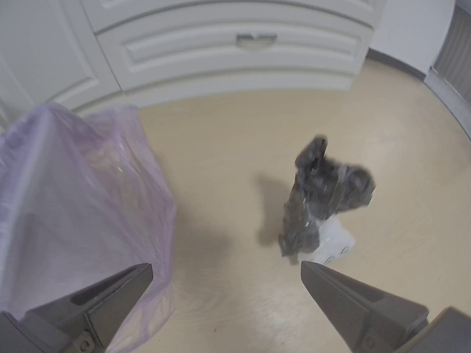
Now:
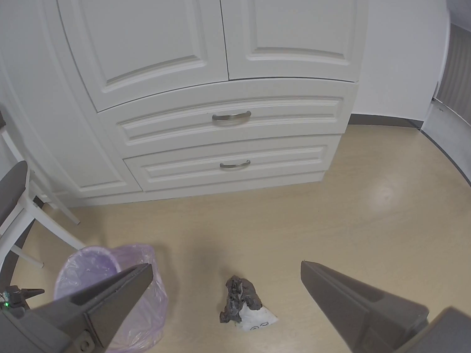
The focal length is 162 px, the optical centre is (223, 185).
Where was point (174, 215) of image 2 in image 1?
[167, 118]
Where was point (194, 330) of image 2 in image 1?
[221, 283]
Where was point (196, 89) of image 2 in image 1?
out of view
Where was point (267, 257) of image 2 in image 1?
hidden
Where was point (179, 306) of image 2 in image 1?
[186, 245]
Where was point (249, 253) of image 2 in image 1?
[288, 153]
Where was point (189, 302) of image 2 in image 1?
[204, 234]
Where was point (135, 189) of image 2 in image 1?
[110, 89]
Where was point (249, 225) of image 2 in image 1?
[279, 121]
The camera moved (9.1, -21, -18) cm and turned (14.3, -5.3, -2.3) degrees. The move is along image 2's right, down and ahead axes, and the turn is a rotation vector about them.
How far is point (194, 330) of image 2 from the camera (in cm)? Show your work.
Same point in image 1: (221, 283)
Lens distortion: too large to triangulate
Depth ≈ 36.6 cm
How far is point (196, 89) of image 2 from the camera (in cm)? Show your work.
Same point in image 1: out of view, so can't triangulate
Depth ≈ 38.0 cm
